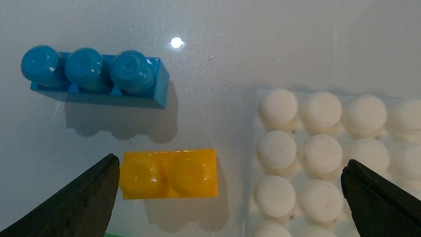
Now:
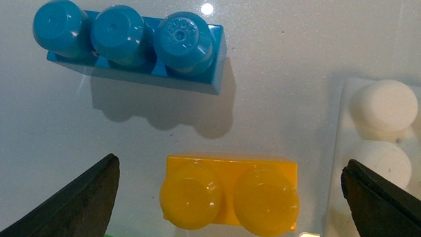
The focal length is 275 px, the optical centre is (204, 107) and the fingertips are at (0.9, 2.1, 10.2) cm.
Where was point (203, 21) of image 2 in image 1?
[143, 56]
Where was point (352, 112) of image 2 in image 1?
[259, 113]
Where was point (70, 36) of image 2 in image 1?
[49, 71]
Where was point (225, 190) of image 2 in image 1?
[165, 172]
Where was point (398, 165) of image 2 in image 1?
[286, 145]
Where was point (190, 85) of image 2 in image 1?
[140, 101]
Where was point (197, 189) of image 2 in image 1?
[142, 168]
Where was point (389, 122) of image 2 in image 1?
[278, 117]
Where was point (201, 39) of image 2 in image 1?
[142, 68]
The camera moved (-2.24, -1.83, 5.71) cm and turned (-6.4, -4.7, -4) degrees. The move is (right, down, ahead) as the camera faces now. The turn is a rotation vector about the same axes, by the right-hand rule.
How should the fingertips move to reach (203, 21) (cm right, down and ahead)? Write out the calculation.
Same point in image 1: (143, 56)
Lens distortion: small
Without the rotation = (143, 56) rotated by (6.4, 4.7, 4) degrees = (170, 21)
Parallax in x = 170 − 203 = -33 px
Pixels from centre = 170 − 204 = -34 px
Depth = (focal length × move right − pixels from centre × move ahead) ÷ parallax = (275 × (-2.24) − (-34) × 5.71) ÷ (-33) = (-616 − (-194.14)) ÷ (-33) = -421.86 ÷ (-33) = 12.8 cm
Right of the camera = (x − centre x) × depth ÷ focal length = (203 − 204) × 12.8 ÷ 275 = 0.0 cm
Down from the camera = (y − centre y) × depth ÷ focal length = (21 − 107) × 12.8 ÷ 275 = -4.0 cm
From the fingertips = (right, down, depth) − fingertips = (0.0, -4.0, 12.8) − (0.9, 2.1, 10.2) = (-0.9, -6.1, 2.6) cm
Would the fingertips close on that exact spot? no
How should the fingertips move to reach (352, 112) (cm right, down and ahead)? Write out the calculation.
Same point in image 1: (259, 113)
Lens distortion: small
Without the rotation = (259, 113) rotated by (6.4, 4.7, 4) degrees = (284, 87)
Parallax in x = 284 − 352 = -68 px
Pixels from centre = 284 − 204 = 80 px
Depth = (focal length × move right − pixels from centre × move ahead) ÷ parallax = (275 × (-2.24) − 80 × 5.71) ÷ (-68) = (-616 − 456.8) ÷ (-68) = -1072.8 ÷ (-68) = 15.8 cm
Right of the camera = (x − centre x) × depth ÷ focal length = (352 − 204) × 15.8 ÷ 275 = 8.5 cm
Down from the camera = (y − centre y) × depth ÷ focal length = (112 − 107) × 15.8 ÷ 275 = 0.3 cm
From the fingertips = (right, down, depth) − fingertips = (8.5, 0.3, 15.8) − (0.9, 2.1, 10.2) = (7.6, -1.8, 5.6) cm
Would the fingertips close on that exact spot? no
